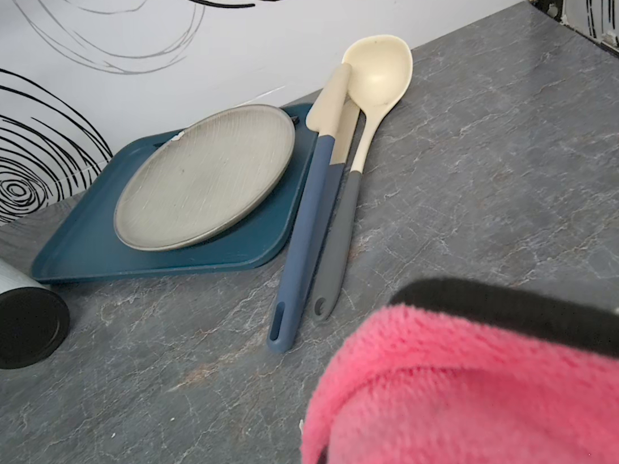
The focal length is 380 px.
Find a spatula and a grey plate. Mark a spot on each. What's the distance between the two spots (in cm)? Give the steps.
Spatula: at (308, 217), depth ≈ 30.0 cm
Grey plate: at (206, 177), depth ≈ 41.0 cm
Offset across the image ≈ 13.5 cm
Depth offset = 41.0 - 30.0 = 11.0 cm
Straight-line distance = √(offset across the image² + depth offset²) = √(13.5² + 11.0²) = 17.4 cm
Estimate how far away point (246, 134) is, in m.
0.427
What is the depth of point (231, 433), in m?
0.242
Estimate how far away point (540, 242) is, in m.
0.258
